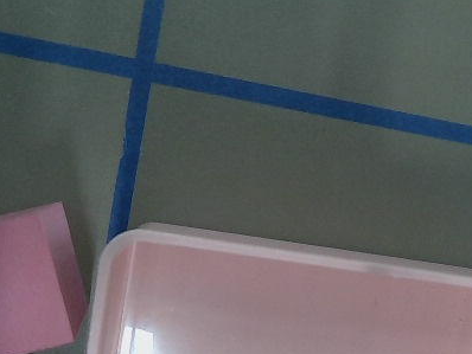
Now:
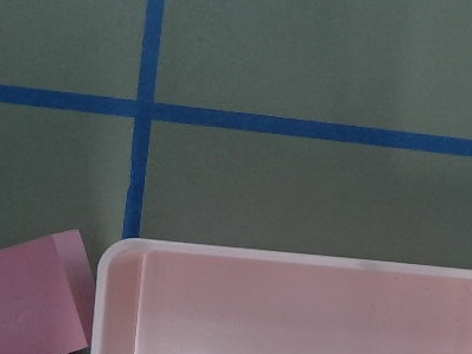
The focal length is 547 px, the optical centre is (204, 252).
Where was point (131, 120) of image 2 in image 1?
[127, 80]
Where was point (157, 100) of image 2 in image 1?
[158, 60]
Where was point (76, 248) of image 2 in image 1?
[59, 224]
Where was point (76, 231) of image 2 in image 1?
[59, 204]
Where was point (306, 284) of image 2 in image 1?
[309, 275]
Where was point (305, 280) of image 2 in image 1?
[308, 270]
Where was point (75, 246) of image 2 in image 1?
[58, 222]
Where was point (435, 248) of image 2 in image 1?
[445, 243]
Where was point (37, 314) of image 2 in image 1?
[16, 302]
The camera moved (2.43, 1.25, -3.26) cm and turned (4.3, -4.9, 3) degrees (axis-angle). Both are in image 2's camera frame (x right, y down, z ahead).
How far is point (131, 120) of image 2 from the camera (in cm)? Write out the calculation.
In image 1: (127, 80)
Lens distortion: small
With the camera's turn undone = (127, 80) rotated by (-4.3, 4.9, -3) degrees = (168, 128)
Disparity in x = 168 − 131 = 37 px
Pixels from centre = 168 − 204 = -36 px
Depth = (focal length × move right − pixels from centre × move ahead) / disparity = (547 × 2.43 − (-36) × (-3.26)) / 37 = (1329.21 − 117.36) / 37 = 1211.85 / 37 = 32.8 cm
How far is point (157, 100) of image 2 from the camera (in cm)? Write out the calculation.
In image 1: (158, 60)
Lens distortion: small
With the camera's turn undone = (158, 60) rotated by (-4.3, 4.9, -3) degrees = (197, 107)
Disparity in x = 197 − 157 = 40 px
Pixels from centre = 197 − 204 = -7 px
Depth = (focal length × move right − pixels from centre × move ahead) / disparity = (547 × 2.43 − (-7) × (-3.26)) / 40 = (1329.21 − 22.82) / 40 = 1306.39 / 40 = 32.7 cm
